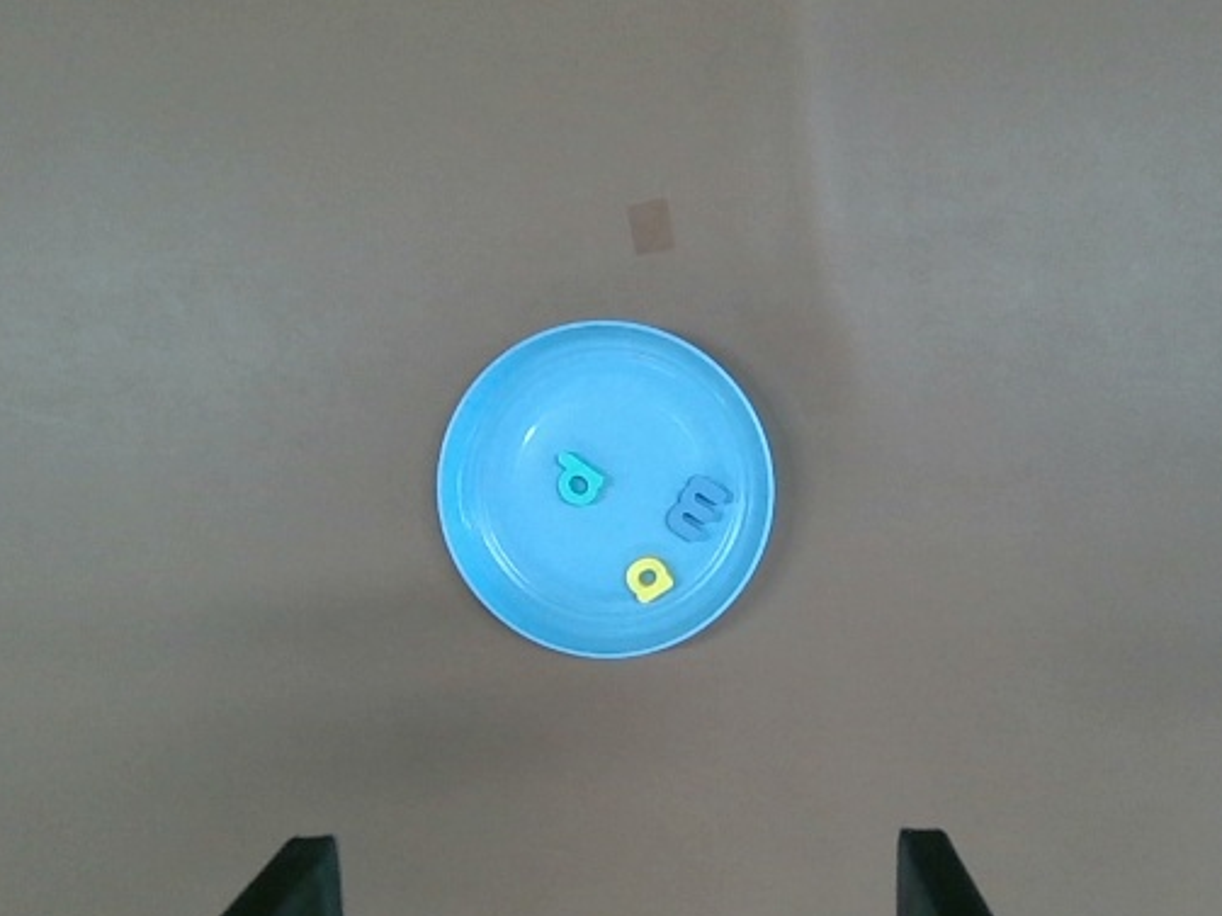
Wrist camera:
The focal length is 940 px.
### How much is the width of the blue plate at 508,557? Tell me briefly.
7.8 inches, roughly.

